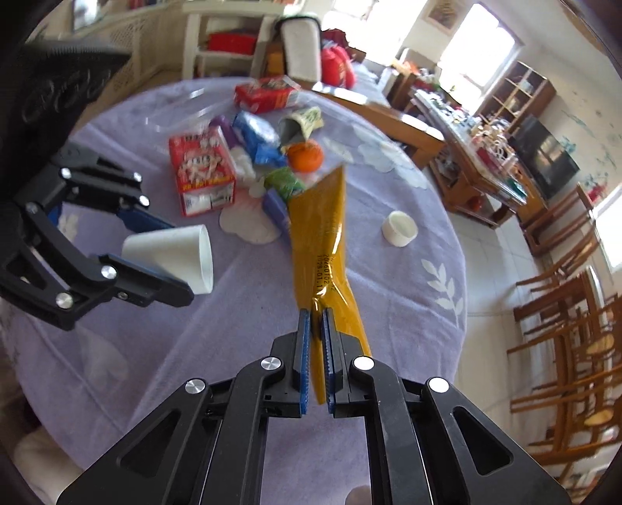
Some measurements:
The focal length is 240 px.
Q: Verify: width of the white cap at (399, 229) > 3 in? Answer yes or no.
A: no
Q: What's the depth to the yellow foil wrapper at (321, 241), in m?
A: 0.121 m
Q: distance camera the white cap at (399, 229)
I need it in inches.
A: 8.3 in
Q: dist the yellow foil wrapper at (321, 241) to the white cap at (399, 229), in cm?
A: 11.9 cm
